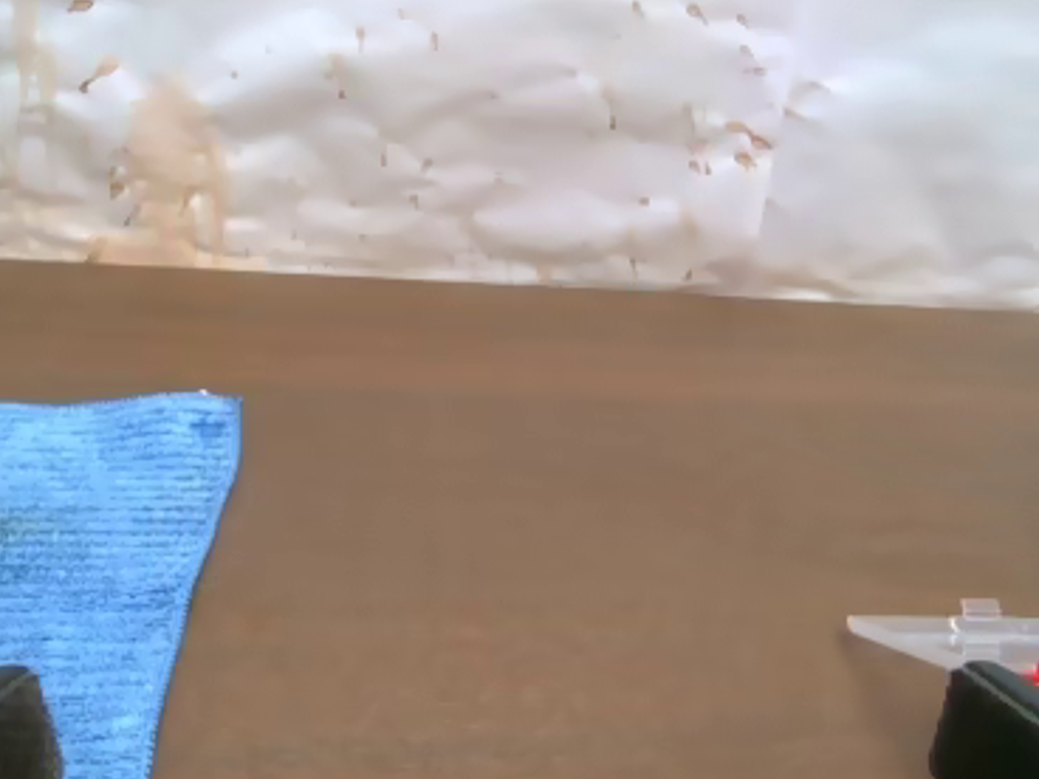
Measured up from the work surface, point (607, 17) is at 6.8in.
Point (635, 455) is 0.0in above the work surface.
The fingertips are 6.7in off the work surface.
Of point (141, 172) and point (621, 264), point (141, 172) is higher.
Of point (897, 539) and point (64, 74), point (897, 539) is lower.
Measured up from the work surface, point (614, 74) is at 5.6in.
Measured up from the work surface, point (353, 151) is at 3.2in.
